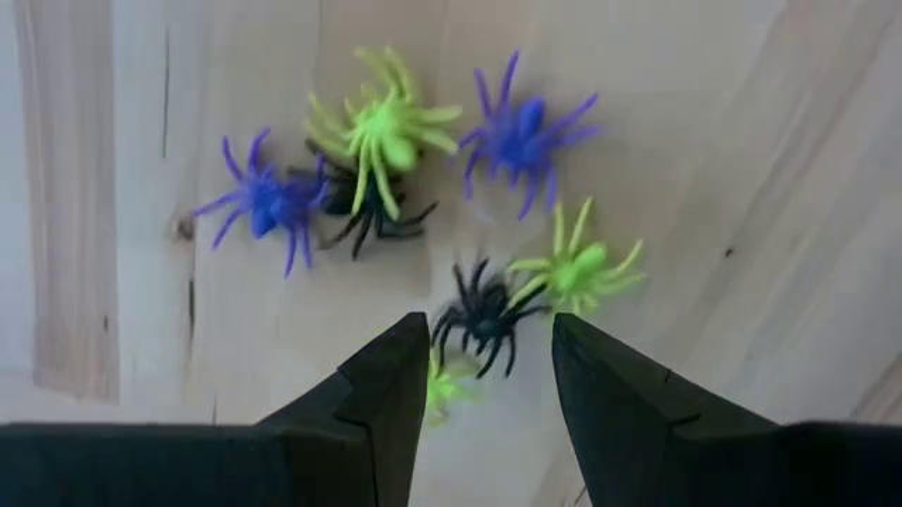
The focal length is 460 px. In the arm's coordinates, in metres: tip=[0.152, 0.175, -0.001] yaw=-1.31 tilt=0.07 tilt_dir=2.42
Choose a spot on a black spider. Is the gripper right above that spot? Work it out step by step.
Black spider: at (479, 311)
Spot straight below the gripper: (495, 314)
Offset right in the picture ≈ -0.004 m
Offset up in the picture ≈ 0.001 m
Picture right, in the arm's axes = (cos(yaw), sin(yaw)) = (cos(-1.31), sin(-1.31)) = (0.258, -0.966)
Picture up, in the arm's axes = (-sin(yaw), cos(yaw)) = (0.966, 0.258)
Move = offset right × picture right + offset up × picture up = -0.004 × (0.258, -0.966) + 0.001 × (0.966, 0.258) = (0.000, 0.004) m
Goal = tip + move = (0.152, 0.175) + (0.000, 0.004) = (0.152, 0.179) m
Length of the move = √(0.000² + 0.004²) = 0.004 m
Lined up (within 0.02 m)? 0.004 < 0.02, so yes
